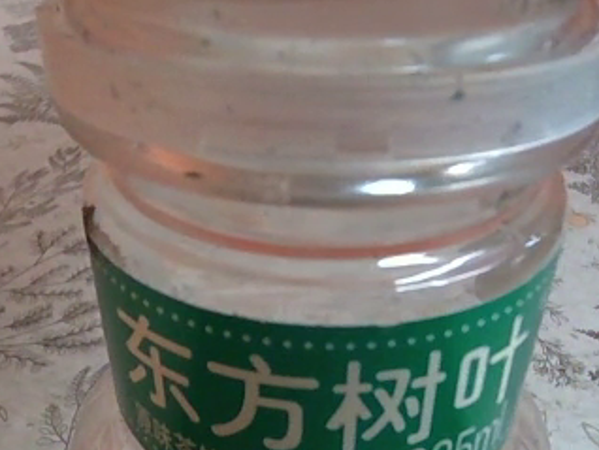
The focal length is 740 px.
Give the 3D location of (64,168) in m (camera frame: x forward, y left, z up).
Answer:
(0.347, 0.110, 0.026)

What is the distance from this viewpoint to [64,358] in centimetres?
23.6

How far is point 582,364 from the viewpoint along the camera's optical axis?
0.791 feet

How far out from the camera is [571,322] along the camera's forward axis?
26.0cm

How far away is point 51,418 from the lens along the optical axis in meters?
0.214

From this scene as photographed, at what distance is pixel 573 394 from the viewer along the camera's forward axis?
0.751 feet

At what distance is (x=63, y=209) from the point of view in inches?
12.42

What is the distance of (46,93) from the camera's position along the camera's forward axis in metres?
0.423

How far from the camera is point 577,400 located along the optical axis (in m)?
0.226

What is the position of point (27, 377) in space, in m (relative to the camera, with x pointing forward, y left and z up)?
(0.229, 0.086, -0.048)

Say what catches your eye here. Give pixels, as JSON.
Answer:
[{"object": "small clear plastic bottle", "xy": [317, 211]}]
